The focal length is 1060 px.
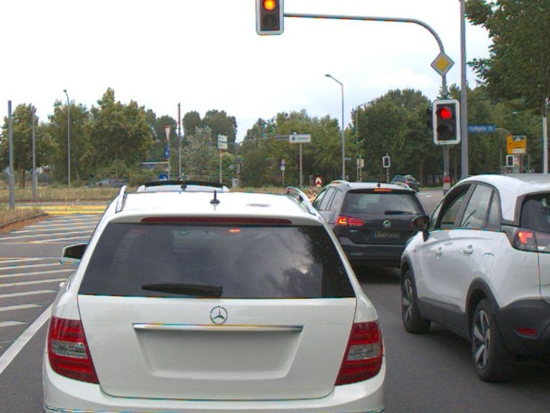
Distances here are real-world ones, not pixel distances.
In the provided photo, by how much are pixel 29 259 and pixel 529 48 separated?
9.38 meters

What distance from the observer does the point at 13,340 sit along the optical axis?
980cm

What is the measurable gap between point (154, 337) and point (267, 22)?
20391mm

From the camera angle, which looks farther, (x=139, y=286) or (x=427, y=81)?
(x=427, y=81)

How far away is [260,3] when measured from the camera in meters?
24.7

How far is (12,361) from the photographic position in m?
8.78

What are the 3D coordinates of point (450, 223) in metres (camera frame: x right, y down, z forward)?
(1.76, 0.16, 10.86)

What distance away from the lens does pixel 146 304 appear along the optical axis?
483 cm

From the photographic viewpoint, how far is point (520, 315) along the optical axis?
801 centimetres

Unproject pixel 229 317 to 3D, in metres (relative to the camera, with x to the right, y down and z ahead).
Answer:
(-0.20, 0.48, 4.78)

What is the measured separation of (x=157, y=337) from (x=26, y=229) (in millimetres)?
23591

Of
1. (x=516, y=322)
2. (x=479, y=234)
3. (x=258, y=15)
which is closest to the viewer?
(x=516, y=322)

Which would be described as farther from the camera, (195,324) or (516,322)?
(516,322)

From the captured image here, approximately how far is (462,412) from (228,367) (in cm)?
294

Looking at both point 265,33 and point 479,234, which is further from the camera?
point 265,33

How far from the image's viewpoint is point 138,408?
4.70 m

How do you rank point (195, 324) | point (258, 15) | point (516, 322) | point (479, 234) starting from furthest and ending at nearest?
point (258, 15) > point (479, 234) > point (516, 322) > point (195, 324)

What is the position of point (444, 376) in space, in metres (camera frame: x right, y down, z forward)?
(1.35, 1.29, 8.62)

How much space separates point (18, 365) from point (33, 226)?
21213 mm

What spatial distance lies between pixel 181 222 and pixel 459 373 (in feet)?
14.0

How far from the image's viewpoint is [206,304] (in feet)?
15.6

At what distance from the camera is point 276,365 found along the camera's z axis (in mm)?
4822

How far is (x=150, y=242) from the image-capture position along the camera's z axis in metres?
4.99
